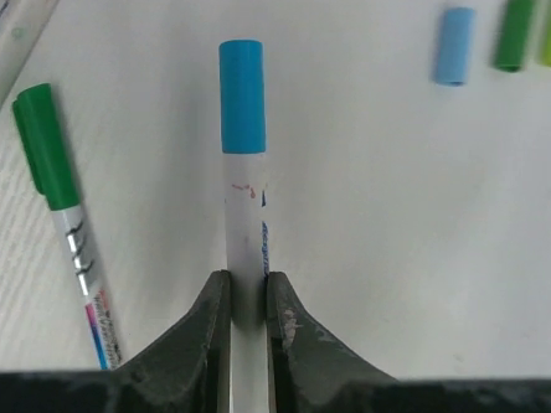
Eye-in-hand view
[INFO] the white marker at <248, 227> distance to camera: 13.7 centimetres
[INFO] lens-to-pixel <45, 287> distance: 17.1 centimetres
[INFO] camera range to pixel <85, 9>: 16.6 centimetres
